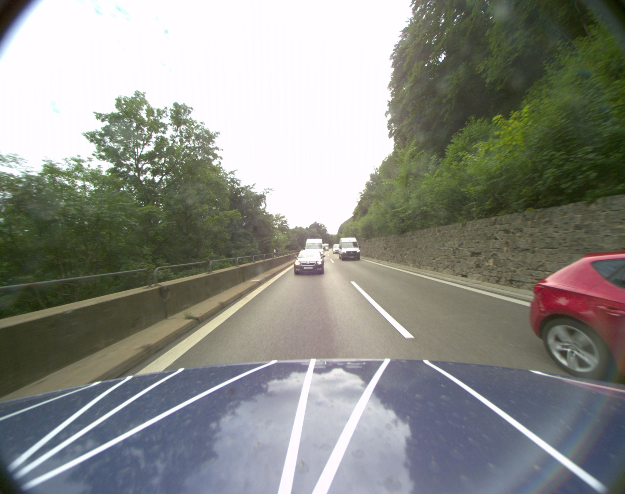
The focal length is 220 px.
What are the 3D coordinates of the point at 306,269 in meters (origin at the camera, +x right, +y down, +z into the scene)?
(-0.42, 1.14, 12.24)

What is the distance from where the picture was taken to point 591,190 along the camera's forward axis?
18.1 ft

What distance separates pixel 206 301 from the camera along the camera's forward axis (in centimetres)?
637

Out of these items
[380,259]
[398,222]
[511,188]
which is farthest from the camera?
[380,259]

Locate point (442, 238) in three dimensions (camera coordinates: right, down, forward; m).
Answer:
(6.65, -0.55, 11.37)

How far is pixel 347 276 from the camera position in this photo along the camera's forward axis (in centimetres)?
1244

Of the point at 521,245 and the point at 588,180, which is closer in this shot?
the point at 588,180

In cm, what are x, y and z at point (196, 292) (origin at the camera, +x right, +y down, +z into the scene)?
(-316, 117, 594)

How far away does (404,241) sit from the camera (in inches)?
646

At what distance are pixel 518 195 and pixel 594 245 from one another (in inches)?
107

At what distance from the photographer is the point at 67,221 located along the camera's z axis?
24.5ft

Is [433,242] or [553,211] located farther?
[433,242]

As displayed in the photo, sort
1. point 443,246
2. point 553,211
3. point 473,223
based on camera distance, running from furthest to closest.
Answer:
point 443,246 > point 473,223 > point 553,211

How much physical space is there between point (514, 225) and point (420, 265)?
240 inches

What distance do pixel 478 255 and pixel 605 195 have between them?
3711mm

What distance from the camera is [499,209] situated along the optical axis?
335 inches

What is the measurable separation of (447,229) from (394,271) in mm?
3845

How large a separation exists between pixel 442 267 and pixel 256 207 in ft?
99.3

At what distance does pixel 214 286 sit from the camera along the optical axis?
6.95m

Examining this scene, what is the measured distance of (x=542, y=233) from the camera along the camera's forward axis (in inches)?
247

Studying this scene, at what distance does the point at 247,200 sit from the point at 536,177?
31.8 meters

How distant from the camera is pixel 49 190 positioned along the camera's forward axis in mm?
6896

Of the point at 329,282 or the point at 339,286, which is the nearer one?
the point at 339,286
